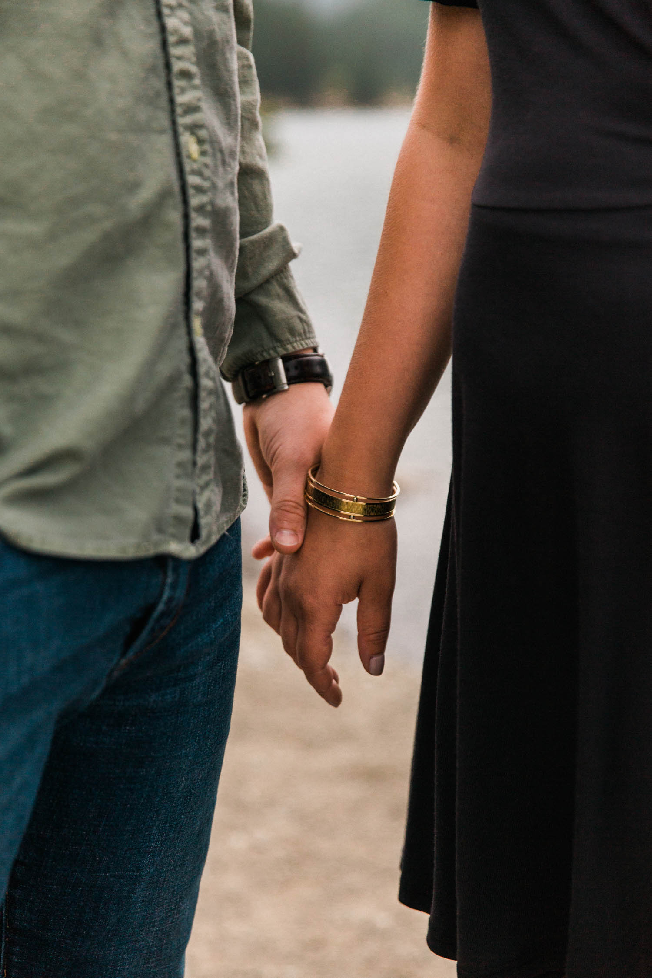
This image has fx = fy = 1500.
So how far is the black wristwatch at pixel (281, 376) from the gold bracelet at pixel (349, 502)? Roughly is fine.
About 12 centimeters
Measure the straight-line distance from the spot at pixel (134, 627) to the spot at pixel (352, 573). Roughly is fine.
About 24 centimeters
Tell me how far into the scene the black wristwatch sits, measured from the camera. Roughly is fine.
About 107 centimeters
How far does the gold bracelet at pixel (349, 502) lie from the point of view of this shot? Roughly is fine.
About 101 centimeters
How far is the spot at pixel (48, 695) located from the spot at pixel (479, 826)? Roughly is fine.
About 31 centimeters
